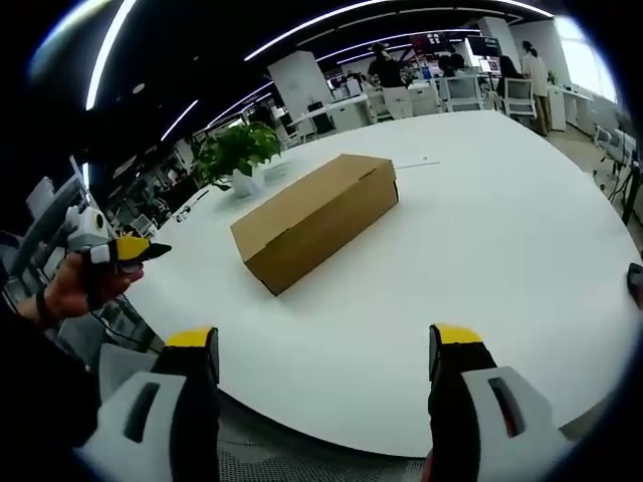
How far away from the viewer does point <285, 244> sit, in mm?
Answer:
About 304 mm
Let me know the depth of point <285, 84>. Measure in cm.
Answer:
About 456.1 cm
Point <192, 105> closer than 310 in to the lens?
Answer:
Yes
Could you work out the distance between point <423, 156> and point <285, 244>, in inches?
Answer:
About 18.0 in
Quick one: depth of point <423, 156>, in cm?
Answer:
About 51.0 cm
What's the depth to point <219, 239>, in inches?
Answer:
About 24.2 in
